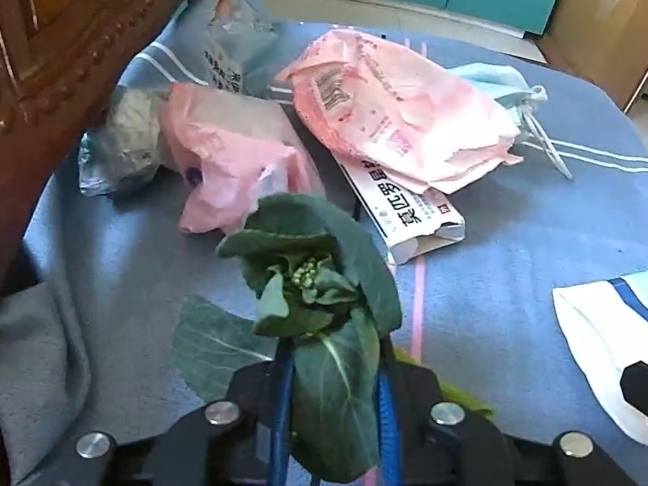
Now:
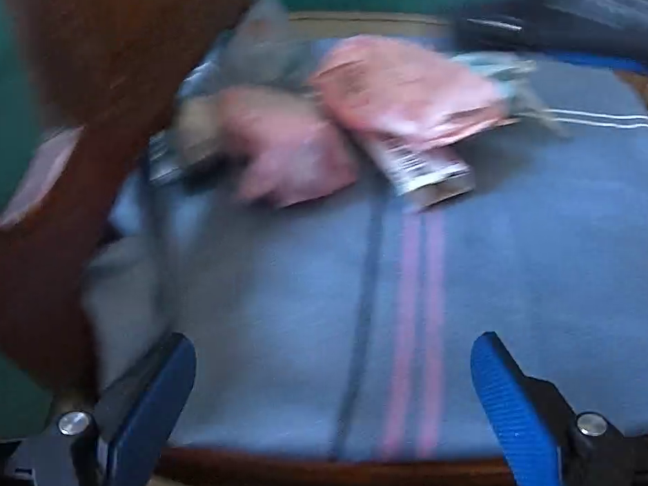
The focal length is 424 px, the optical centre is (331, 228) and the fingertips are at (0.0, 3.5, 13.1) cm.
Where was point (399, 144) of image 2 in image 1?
[385, 176]
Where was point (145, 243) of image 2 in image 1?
[55, 292]
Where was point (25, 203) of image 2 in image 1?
out of view
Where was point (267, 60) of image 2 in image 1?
[231, 46]
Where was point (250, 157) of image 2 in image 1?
[198, 176]
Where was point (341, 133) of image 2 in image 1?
[315, 156]
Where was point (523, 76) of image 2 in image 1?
[531, 103]
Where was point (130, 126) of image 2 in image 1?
[42, 138]
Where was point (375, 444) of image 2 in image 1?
out of view
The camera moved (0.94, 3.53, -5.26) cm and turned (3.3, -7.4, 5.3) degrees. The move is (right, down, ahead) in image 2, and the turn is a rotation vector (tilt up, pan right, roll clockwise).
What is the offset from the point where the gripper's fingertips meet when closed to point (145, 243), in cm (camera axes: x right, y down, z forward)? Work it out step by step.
Match in image 1: (55, 292)
Lens distortion: too large to triangulate
Depth: about 21.2 cm
Right of the camera: about -9.9 cm
Down from the camera: about 0.8 cm
From the fingertips = (right, down, depth) - fingertips = (-9.9, 0.8, 21.2) - (0.0, 3.5, 13.1) = (-9.9, -2.7, 8.1) cm
Between the fingers? no
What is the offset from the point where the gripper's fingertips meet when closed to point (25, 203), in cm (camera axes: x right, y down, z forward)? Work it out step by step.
Match in image 1: out of view, so can't triangulate
Depth: about 14.1 cm
Right of the camera: about -12.6 cm
Down from the camera: about -1.0 cm
From the fingertips = (right, down, depth) - fingertips = (-12.6, -1.0, 14.1) - (0.0, 3.5, 13.1) = (-12.6, -4.5, 1.0) cm
Between the fingers? no
